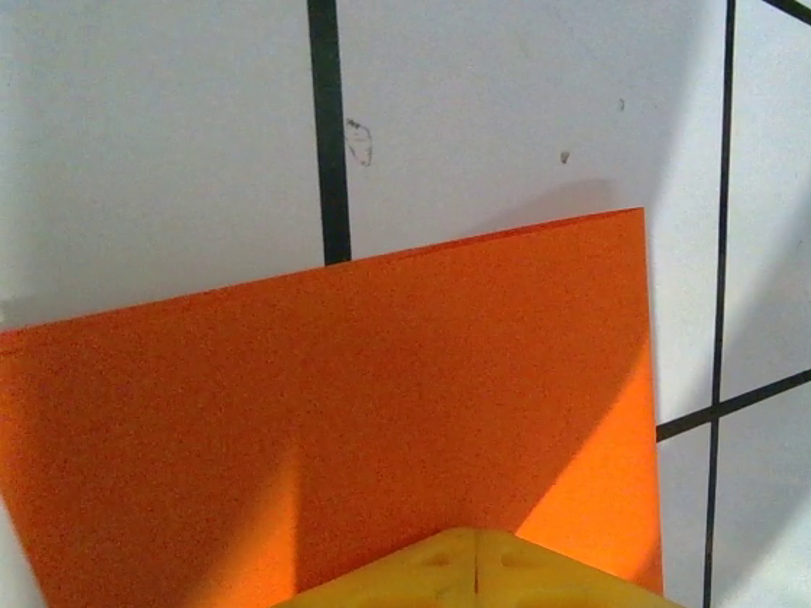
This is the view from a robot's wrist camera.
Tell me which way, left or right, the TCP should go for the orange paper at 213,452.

Left

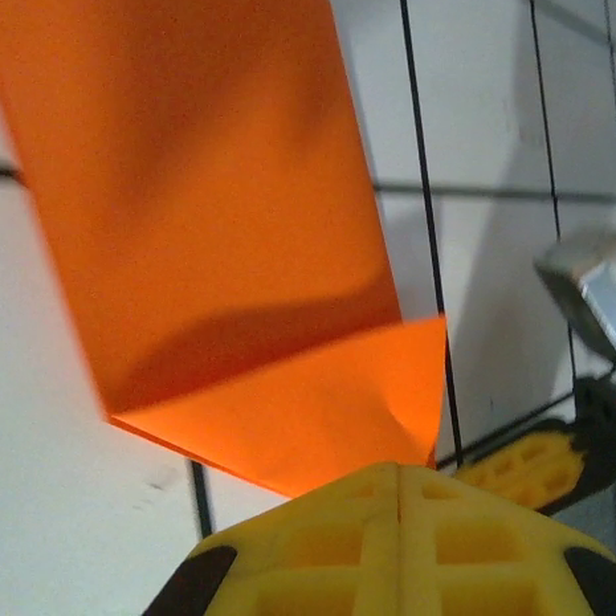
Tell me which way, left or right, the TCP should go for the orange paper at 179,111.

Left

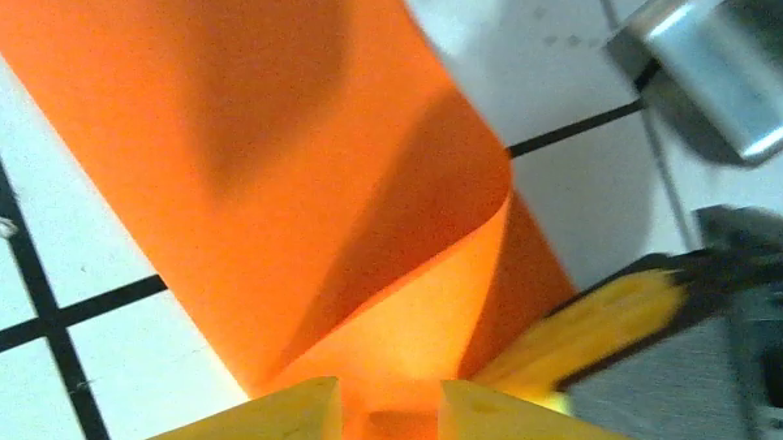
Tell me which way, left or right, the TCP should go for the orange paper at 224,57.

Left

